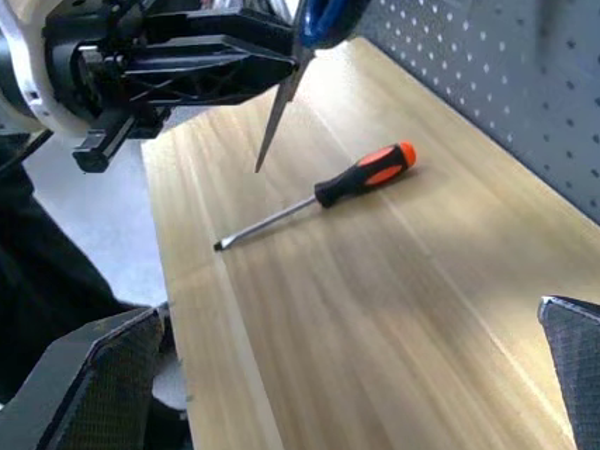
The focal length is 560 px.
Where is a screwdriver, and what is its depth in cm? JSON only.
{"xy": [392, 159], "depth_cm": 44.7}
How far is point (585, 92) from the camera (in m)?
0.33
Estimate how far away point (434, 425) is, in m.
0.30
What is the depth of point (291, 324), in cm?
39.2
